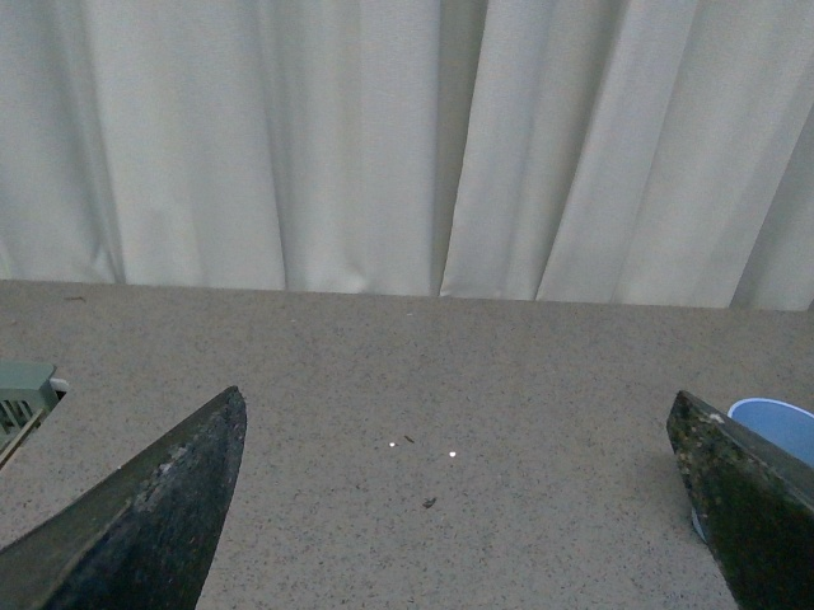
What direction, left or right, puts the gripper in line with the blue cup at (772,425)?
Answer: Right
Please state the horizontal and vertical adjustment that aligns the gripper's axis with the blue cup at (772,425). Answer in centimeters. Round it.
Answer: Right 26 cm, down 19 cm
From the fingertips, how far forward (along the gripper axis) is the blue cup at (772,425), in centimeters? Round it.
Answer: Approx. 20 cm
